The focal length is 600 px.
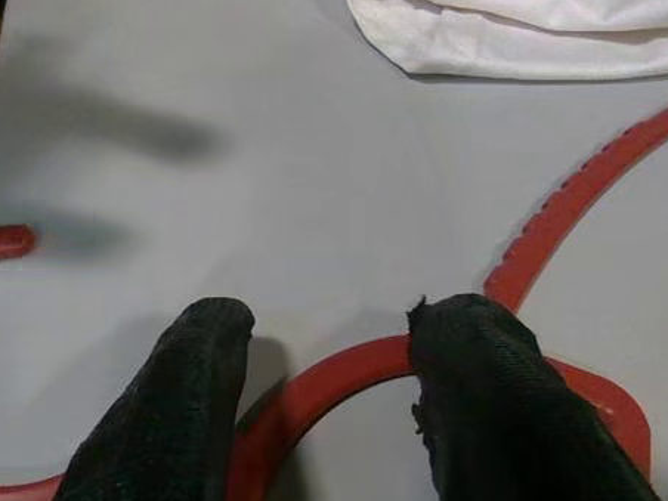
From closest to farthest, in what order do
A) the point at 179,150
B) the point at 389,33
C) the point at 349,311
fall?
the point at 349,311
the point at 179,150
the point at 389,33

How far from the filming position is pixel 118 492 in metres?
0.06

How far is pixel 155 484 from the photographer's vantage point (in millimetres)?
58

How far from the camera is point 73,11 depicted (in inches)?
7.33

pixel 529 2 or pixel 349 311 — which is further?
pixel 529 2

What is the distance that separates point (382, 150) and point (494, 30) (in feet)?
0.25

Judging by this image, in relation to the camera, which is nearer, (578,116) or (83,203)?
(83,203)

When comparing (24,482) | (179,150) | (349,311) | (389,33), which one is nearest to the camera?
(24,482)

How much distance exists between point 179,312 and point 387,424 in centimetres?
4.5

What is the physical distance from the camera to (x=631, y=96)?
0.18 metres

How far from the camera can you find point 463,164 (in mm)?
153

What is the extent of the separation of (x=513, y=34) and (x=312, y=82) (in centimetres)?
7.3

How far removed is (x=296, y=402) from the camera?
0.10 m

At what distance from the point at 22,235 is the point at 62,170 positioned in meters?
0.02

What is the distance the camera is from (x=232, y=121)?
156 millimetres

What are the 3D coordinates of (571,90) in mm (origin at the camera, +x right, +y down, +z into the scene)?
(69, -47, 182)

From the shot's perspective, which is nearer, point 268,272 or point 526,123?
point 268,272

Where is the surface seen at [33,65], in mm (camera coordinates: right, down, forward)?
(-87, -53, 165)

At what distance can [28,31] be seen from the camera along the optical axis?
0.18 meters

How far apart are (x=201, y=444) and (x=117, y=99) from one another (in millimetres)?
121

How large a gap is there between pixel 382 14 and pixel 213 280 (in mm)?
122

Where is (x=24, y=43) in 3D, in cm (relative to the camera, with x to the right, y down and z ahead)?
(-9.3, -6.2, 17.2)

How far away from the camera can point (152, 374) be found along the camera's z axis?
80mm
